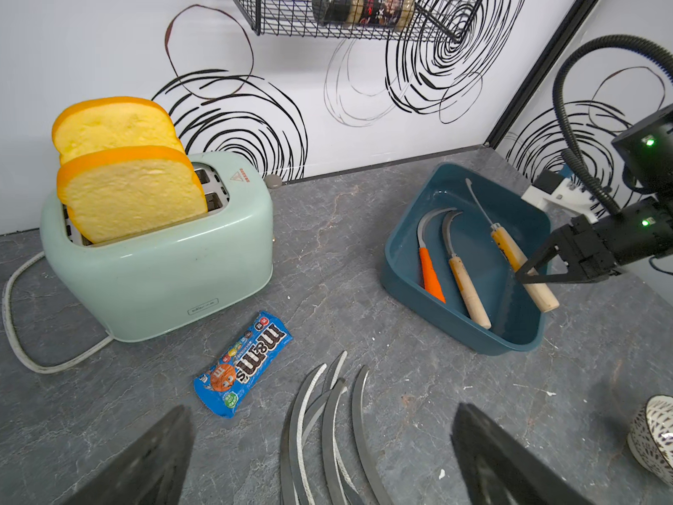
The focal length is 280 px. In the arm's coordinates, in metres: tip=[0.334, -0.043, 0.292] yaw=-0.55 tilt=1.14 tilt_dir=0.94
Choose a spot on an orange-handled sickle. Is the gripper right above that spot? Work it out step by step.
Orange-handled sickle: pixel (429, 273)
Spot straight below the gripper: (279, 468)
Error right in the picture ≈ 0.234 m
Error up in the picture ≈ 0.258 m
Picture right, in the arm's axes = (cos(yaw), sin(yaw)) = (cos(-0.55), sin(-0.55)) = (0.853, -0.523)
Picture up, in the arm's axes = (-sin(yaw), cos(yaw)) = (0.523, 0.853)
Move = error right * picture right + error up * picture up = 0.234 * (0.853, -0.523) + 0.258 * (0.523, 0.853) = (0.335, 0.098) m
Target = tip + move = (0.334, -0.043) + (0.335, 0.098) = (0.669, 0.055) m
Distance to move = sqrt(0.335^2 + 0.098^2) = 0.349 m
Lined up (within 0.02 m)? 0.349 >= 0.02, so no
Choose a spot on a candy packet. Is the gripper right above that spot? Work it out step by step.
Candy packet: pixel (244, 364)
Spot straight below the gripper: (279, 468)
Error right in the picture ≈ -0.054 m
Error up in the picture ≈ 0.101 m
Picture right, in the arm's axes = (cos(yaw), sin(yaw)) = (cos(-0.55), sin(-0.55)) = (0.853, -0.523)
Picture up, in the arm's axes = (-sin(yaw), cos(yaw)) = (0.523, 0.853)
Move = error right * picture right + error up * picture up = -0.054 * (0.853, -0.523) + 0.101 * (0.523, 0.853) = (0.007, 0.114) m
Target = tip + move = (0.334, -0.043) + (0.007, 0.114) = (0.341, 0.071) m
Distance to move = sqrt(0.007^2 + 0.114^2) = 0.114 m
Lined up (within 0.02 m)? 0.114 >= 0.02, so no
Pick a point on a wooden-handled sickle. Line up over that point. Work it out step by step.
Wooden-handled sickle: pixel (511, 250)
Spot straight below the gripper: (279, 468)
Error right in the picture ≈ 0.313 m
Error up in the picture ≈ 0.242 m
Picture right, in the arm's axes = (cos(yaw), sin(yaw)) = (cos(-0.55), sin(-0.55)) = (0.853, -0.523)
Picture up, in the arm's axes = (-sin(yaw), cos(yaw)) = (0.523, 0.853)
Move = error right * picture right + error up * picture up = 0.313 * (0.853, -0.523) + 0.242 * (0.523, 0.853) = (0.394, 0.043) m
Target = tip + move = (0.334, -0.043) + (0.394, 0.043) = (0.728, 0.000) m
Distance to move = sqrt(0.394^2 + 0.043^2) = 0.396 m
Lined up before the move (within 0.02 m)? 0.396 >= 0.02, so no
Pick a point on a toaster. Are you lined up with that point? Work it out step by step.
Toaster: pixel (166, 262)
Spot straight below the gripper: (279, 468)
Error right in the picture ≈ -0.133 m
Error up in the picture ≈ 0.151 m
Picture right, in the arm's axes = (cos(yaw), sin(yaw)) = (cos(-0.55), sin(-0.55)) = (0.853, -0.523)
Picture up, in the arm's axes = (-sin(yaw), cos(yaw)) = (0.523, 0.853)
Move = error right * picture right + error up * picture up = -0.133 * (0.853, -0.523) + 0.151 * (0.523, 0.853) = (-0.034, 0.198) m
Target = tip + move = (0.334, -0.043) + (-0.034, 0.198) = (0.300, 0.155) m
Distance to move = sqrt((-0.034)^2 + 0.198^2) = 0.201 m
Lined up (within 0.02 m)? 0.201 >= 0.02, so no
